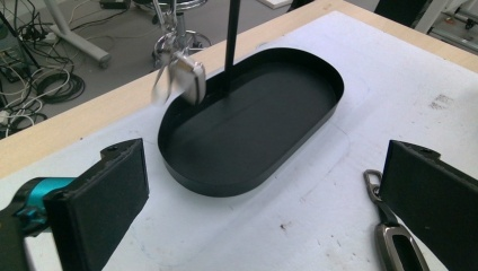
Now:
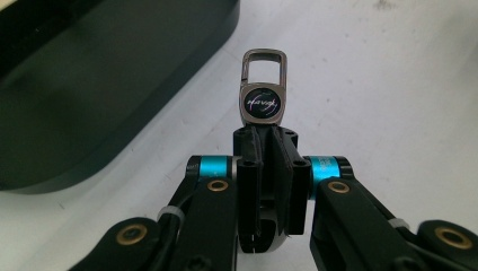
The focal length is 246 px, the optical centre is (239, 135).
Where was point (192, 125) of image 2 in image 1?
[315, 167]
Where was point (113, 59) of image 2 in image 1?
[257, 118]
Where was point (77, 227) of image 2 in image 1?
[242, 223]
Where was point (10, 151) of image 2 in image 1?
[196, 167]
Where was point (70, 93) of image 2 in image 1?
[231, 135]
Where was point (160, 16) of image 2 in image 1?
[285, 96]
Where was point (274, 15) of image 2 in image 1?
[360, 104]
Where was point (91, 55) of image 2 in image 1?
[243, 114]
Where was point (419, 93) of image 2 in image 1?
[477, 166]
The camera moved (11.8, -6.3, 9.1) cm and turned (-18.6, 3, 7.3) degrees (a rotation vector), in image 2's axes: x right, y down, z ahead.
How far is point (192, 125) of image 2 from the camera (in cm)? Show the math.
Same point in image 1: (315, 167)
Lens distortion: small
Without the rotation = (315, 167) rotated by (18.6, -3, -7.3) degrees = (300, 77)
Disparity in x = 300 - 192 = 108 px
Pixels from centre = 300 - 239 = 61 px
Depth = (focal length * move right - pixels from centre * move ahead) / disparity = (246 * 11.8 - 61 * 9.1) / 108 = (2902.8 - 555.1) / 108 = 2347.7 / 108 = 21.7 cm
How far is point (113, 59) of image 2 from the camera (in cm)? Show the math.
Same point in image 1: (257, 118)
Lens distortion: small
Without the rotation = (257, 118) rotated by (18.6, -3, -7.3) degrees = (237, 32)
Disparity in x = 237 - 113 = 124 px
Pixels from centre = 237 - 239 = -2 px
Depth = (focal length * move right - pixels from centre * move ahead) / disparity = (246 * 11.8 - (-2) * 9.1) / 124 = (2902.8 - (-18.2)) / 124 = 2921 / 124 = 23.6 cm
